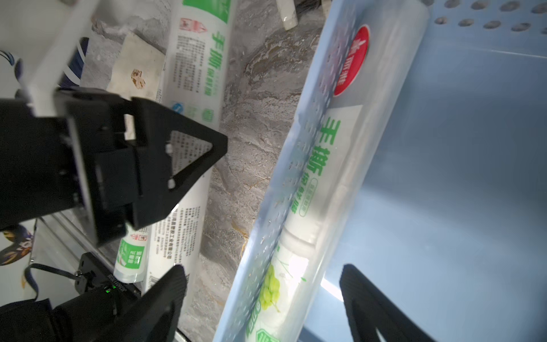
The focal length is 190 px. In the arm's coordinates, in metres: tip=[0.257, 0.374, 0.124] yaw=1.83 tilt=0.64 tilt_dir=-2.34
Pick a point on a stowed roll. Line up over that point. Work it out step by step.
Stowed roll: at (325, 148)
Spot straight below the gripper: (297, 239)
Offset right in the picture ≈ 0.024 m
Offset up in the picture ≈ 0.069 m
Picture right, in the arm's axes = (cos(yaw), sin(yaw)) = (cos(1.83), sin(1.83)) = (-0.256, 0.967)
Picture up, in the arm's axes = (-sin(yaw), cos(yaw)) = (-0.967, -0.256)
Move = offset right * picture right + offset up * picture up = 0.024 * (-0.256, 0.967) + 0.069 * (-0.967, -0.256) = (-0.073, 0.006) m
Target = tip + move = (0.257, 0.374) + (-0.073, 0.006) = (0.184, 0.380) m
Length of the move = sqrt((-0.073)^2 + 0.006^2) = 0.073 m
Lined up before the move (within 0.02 m)? 0.073 >= 0.02, so no
